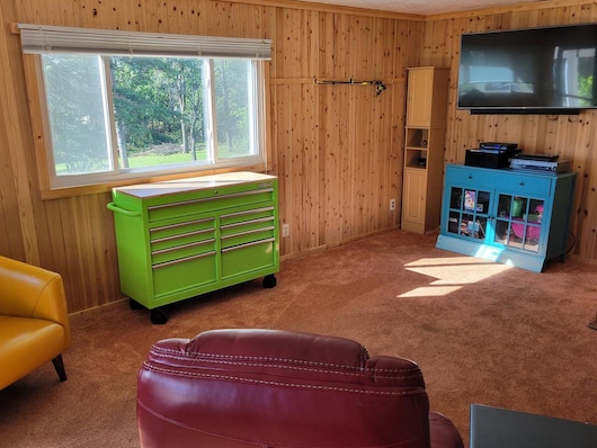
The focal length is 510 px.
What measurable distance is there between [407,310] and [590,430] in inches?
99.6

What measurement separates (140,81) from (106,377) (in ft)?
6.72

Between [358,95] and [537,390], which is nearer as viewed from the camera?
[537,390]

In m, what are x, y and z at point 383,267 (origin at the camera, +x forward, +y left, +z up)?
(4.62, -0.76, -0.39)

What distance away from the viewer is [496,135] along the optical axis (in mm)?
5136

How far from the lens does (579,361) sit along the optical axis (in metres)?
3.02

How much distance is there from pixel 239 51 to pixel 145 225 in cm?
163

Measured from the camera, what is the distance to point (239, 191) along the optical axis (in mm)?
3787

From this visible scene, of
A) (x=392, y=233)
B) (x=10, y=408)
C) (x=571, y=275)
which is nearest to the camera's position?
(x=10, y=408)

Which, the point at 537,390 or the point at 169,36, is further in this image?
the point at 169,36

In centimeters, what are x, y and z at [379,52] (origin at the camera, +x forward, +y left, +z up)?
(510, -80, 171)

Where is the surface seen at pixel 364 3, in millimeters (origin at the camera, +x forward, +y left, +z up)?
(4504, -577, 1933)

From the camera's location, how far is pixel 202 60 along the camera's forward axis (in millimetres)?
3947

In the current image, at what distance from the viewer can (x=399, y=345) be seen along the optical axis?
322 centimetres

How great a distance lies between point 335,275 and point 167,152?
1732 millimetres

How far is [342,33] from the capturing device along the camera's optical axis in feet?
15.6

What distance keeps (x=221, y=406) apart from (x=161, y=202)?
2600mm

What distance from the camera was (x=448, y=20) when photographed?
526 centimetres

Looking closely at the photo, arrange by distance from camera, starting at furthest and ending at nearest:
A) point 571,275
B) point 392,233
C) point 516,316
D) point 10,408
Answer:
1. point 392,233
2. point 571,275
3. point 516,316
4. point 10,408

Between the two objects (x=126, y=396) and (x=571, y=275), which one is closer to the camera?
(x=126, y=396)

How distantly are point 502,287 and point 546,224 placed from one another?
0.71m

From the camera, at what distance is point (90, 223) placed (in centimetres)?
352

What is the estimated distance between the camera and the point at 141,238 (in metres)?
3.35
